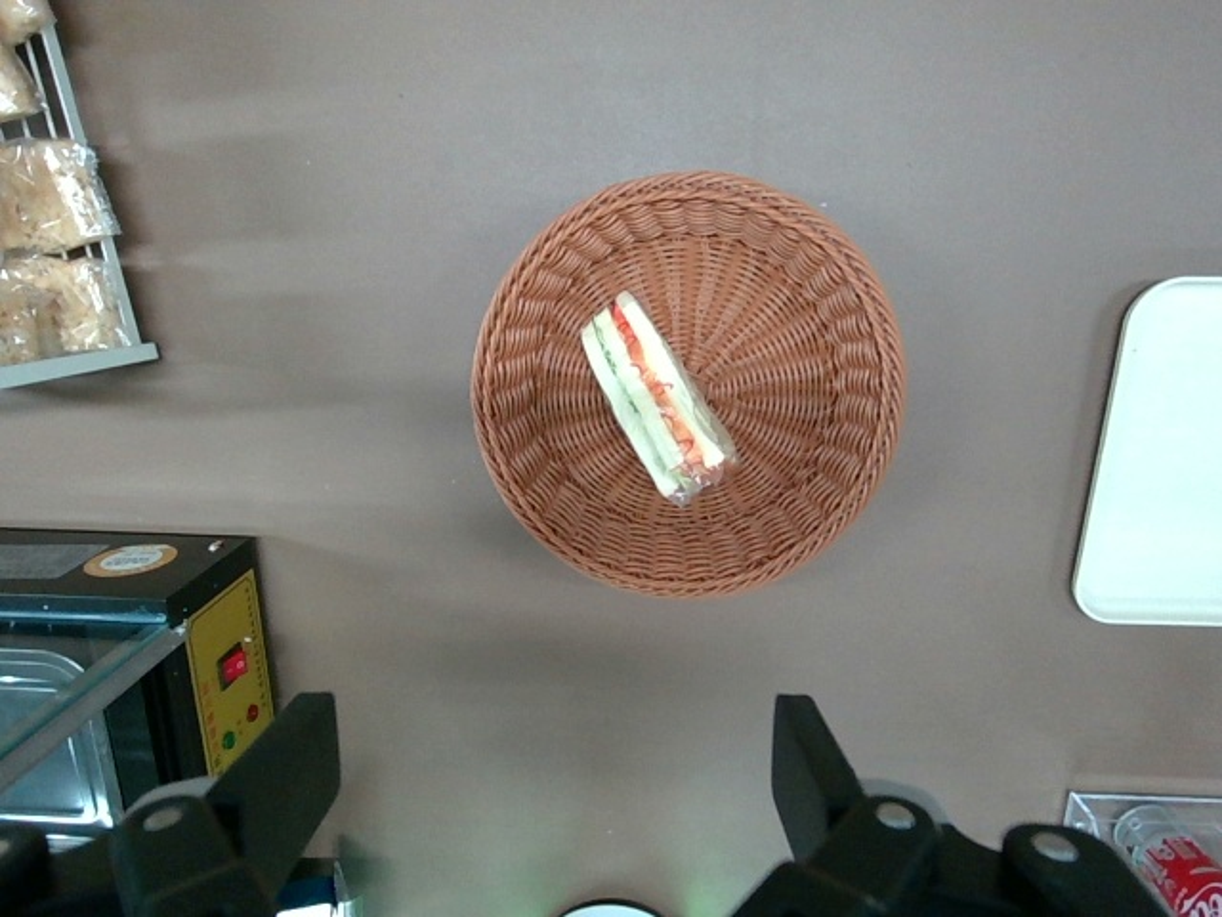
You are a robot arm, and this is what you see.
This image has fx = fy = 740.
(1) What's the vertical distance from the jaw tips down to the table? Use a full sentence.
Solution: To bring its tips level with the table, the hand must descend 413 mm.
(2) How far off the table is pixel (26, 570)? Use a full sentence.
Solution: Measured up from the table, pixel (26, 570) is at 82 mm.
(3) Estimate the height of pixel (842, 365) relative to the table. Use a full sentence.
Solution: Pixel (842, 365) is 21 mm above the table.
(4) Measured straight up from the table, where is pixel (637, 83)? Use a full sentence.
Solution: Measured up from the table, pixel (637, 83) is at 0 mm.
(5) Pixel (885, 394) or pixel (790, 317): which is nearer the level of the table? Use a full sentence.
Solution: The one that's lower is pixel (790, 317).
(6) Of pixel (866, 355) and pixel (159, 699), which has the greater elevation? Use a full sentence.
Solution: The one that's higher is pixel (159, 699).
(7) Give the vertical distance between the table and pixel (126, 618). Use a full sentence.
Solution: Relative to the table, the height of pixel (126, 618) is 123 mm.
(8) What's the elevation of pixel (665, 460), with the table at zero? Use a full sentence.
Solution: Pixel (665, 460) is 122 mm above the table.
